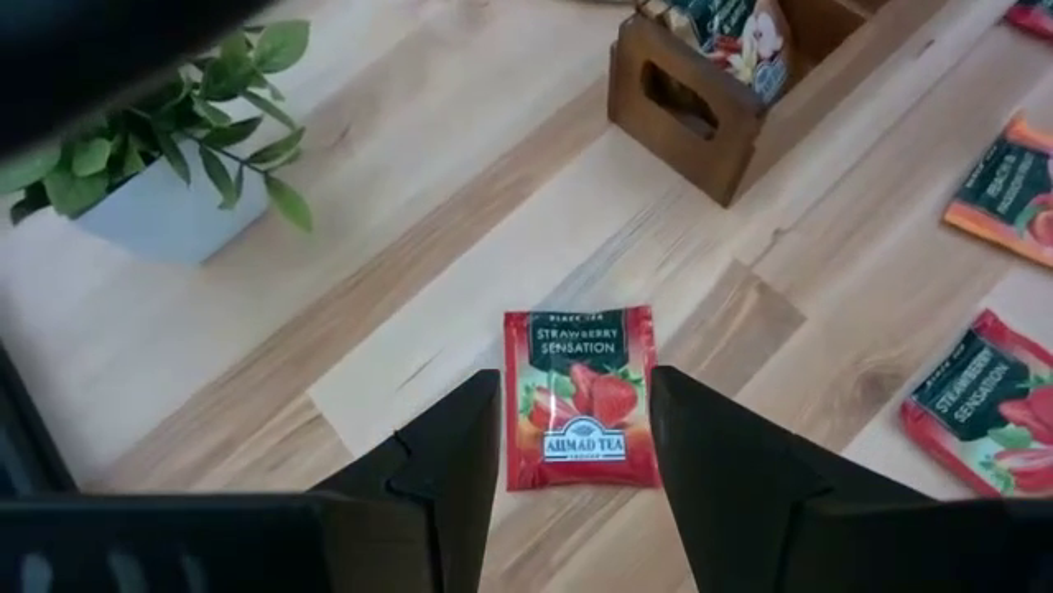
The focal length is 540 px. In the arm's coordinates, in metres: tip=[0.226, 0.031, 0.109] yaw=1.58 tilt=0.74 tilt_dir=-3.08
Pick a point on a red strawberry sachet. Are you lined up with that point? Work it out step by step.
Red strawberry sachet: pixel (579, 401)
Spot straight below the gripper: (570, 456)
Offset right in the picture ≈ 0.005 m
Offset up in the picture ≈ 0.022 m
Picture right, in the arm's axes = (cos(yaw), sin(yaw)) = (cos(1.58), sin(1.58)) = (-0.009, 1.000)
Picture up, in the arm's axes = (-sin(yaw), cos(yaw)) = (-1.000, -0.009)
Move = offset right × picture right + offset up × picture up = 0.005 × (-0.009, 1.000) + 0.022 × (-1.000, -0.009) = (-0.022, 0.005) m
Target = tip + move = (0.226, 0.031) + (-0.022, 0.005) = (0.204, 0.036) m
Length of the move = √((-0.022)² + 0.005²) = 0.023 m
Lined up (within 0.02 m)? 0.023 ≥ 0.02, so no
